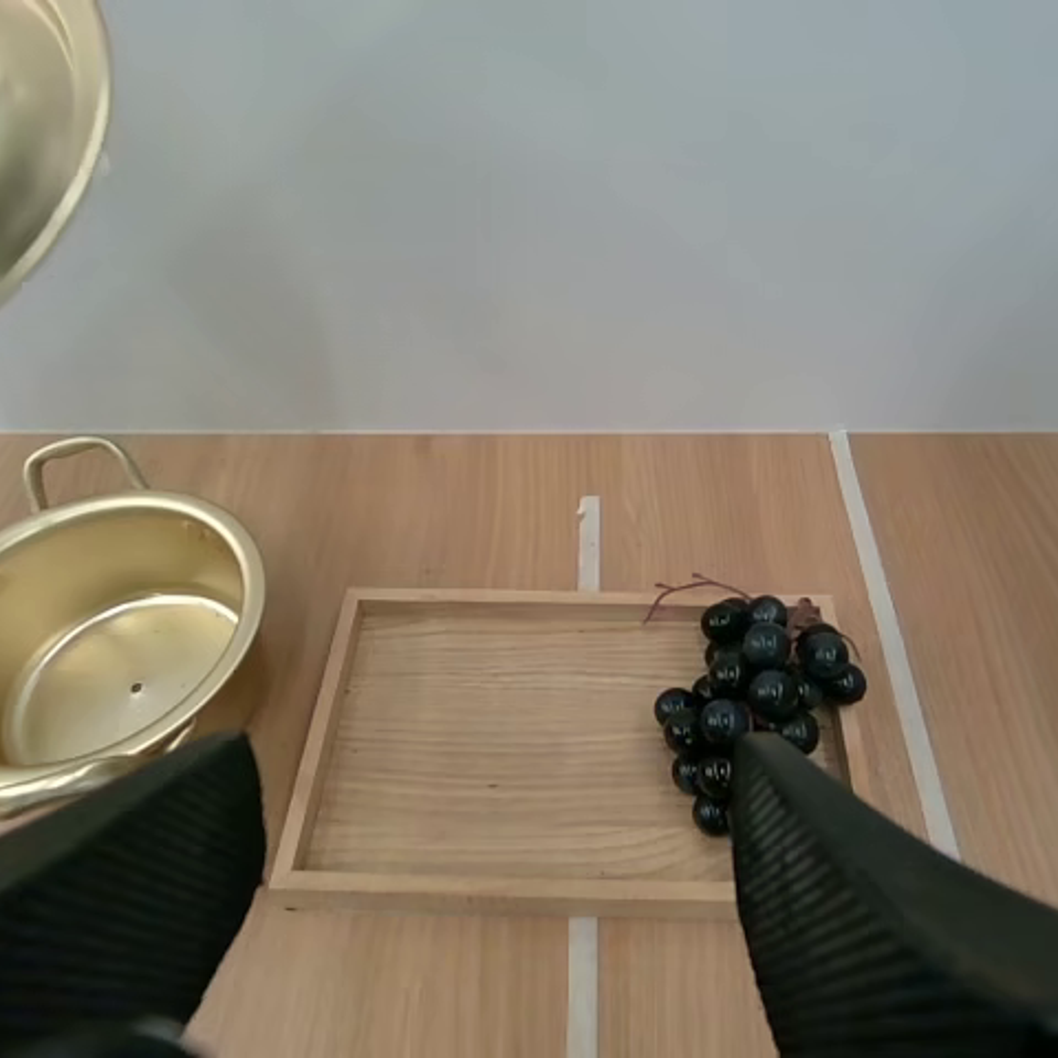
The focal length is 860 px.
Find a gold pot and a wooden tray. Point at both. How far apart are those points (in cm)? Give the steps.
Gold pot: pixel (65, 655), depth: about 44.9 cm
Wooden tray: pixel (486, 770), depth: about 41.1 cm
Offset in the image plane: about 23.3 cm
Depth offset = 44.9 - 41.1 = 3.8 cm
Total distance = sqrt(offset in the image plane^2 + depth offset^2) = sqrt(23.3^2 + 3.8^2) = 23.6 cm
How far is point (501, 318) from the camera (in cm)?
51.0
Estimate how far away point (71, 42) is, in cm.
26.9
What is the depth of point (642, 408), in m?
0.56
